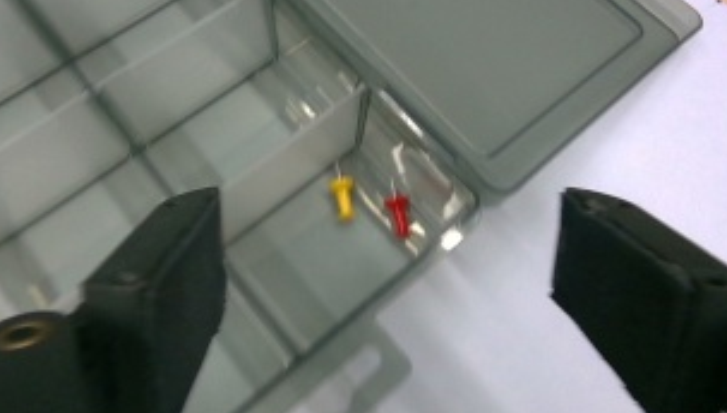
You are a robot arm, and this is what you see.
need distance the surface at column 658, row 49 to the surface at column 142, row 183
(Unit: inches)
Answer: 7.9
How far into the scene is the surface at column 15, row 279, counting from the camera (inches)?
Answer: 6.5
Is distance camera to the surface at column 658, row 49 smaller than 20 in? Write 1 for yes and 0 for no.
Answer: 1
How much distance separates the camera from the surface at column 142, row 183 (inches)?
Answer: 7.1
how far away is the surface at column 555, row 325 from the camera in this shot
(Unit: inches)
Answer: 6.9
How far does the surface at column 569, row 334 lie from the point of view of this shot (inches)?
Answer: 6.9
Estimate depth: the surface at column 147, row 154. (Unit: inches)
Answer: 7.2
